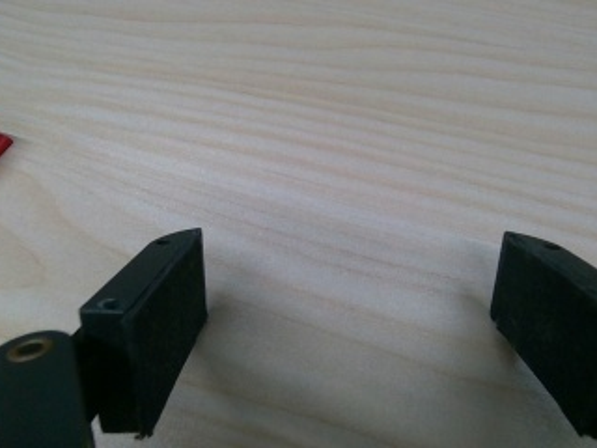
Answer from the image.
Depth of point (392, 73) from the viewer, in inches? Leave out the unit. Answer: 6
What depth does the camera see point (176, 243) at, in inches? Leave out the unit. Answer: 3
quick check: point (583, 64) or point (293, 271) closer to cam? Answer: point (293, 271)
